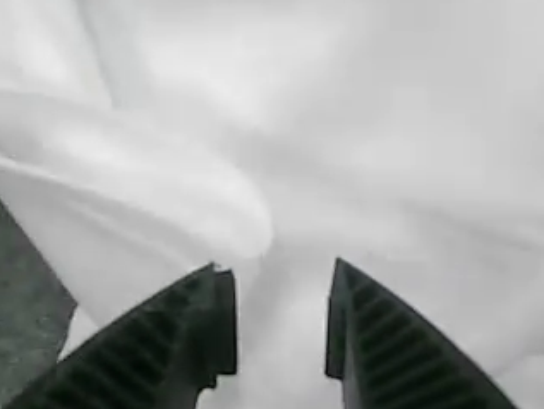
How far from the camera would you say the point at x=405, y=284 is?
~176 millimeters
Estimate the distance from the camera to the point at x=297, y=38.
~161 millimeters
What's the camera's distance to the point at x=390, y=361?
~106 millimeters
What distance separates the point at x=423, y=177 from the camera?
~167 millimeters
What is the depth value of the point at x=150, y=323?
~115 millimeters
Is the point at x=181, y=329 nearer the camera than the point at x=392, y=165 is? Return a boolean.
true
